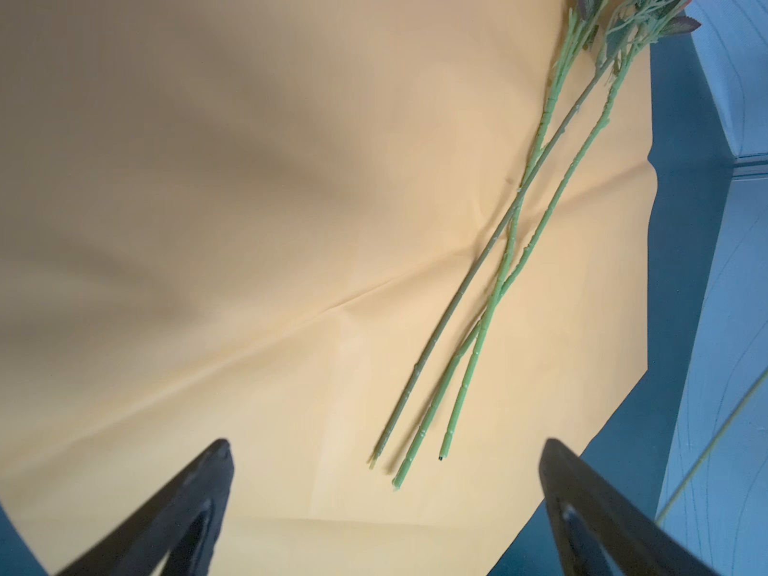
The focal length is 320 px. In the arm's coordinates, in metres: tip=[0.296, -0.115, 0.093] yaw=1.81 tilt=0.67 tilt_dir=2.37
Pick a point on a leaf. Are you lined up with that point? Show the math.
Leaf: at (682, 25)
Going straight down, the gripper lands at: (288, 366)
Error right in the image ~ 0.324 m
Error up in the image ~ 0.224 m
Image right, in the arm's axes = (cos(yaw), sin(yaw)) = (cos(1.81), sin(1.81)) = (-0.237, 0.972)
Image up, in the arm's axes = (-sin(yaw), cos(yaw)) = (-0.972, -0.237)
Move = error right * image right + error up * image up = 0.324 * (-0.237, 0.972) + 0.224 * (-0.972, -0.237) = (-0.295, 0.262) m
Target = tip + move = (0.296, -0.115) + (-0.295, 0.262) = (0.001, 0.147) m
Length of the move = sqrt((-0.295)**2 + 0.262**2) = 0.395 m
Lined up (within 0.02 m)? 0.395 >= 0.02, so no
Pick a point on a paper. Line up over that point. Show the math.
Paper: at (222, 183)
Going straight down, the gripper lands at: (288, 366)
Error right in the image ~ -0.025 m
Error up in the image ~ 0.081 m
Image right, in the arm's axes = (cos(yaw), sin(yaw)) = (cos(1.81), sin(1.81)) = (-0.237, 0.972)
Image up, in the arm's axes = (-sin(yaw), cos(yaw)) = (-0.972, -0.237)
Move = error right * image right + error up * image up = -0.025 * (-0.237, 0.972) + 0.081 * (-0.972, -0.237) = (-0.073, -0.043) m
Target = tip + move = (0.296, -0.115) + (-0.073, -0.043) = (0.223, -0.158) m
Length of the move = sqrt((-0.073)**2 + (-0.043)**2) = 0.085 m
Lined up already (within 0.02 m)? 0.085 >= 0.02, so no
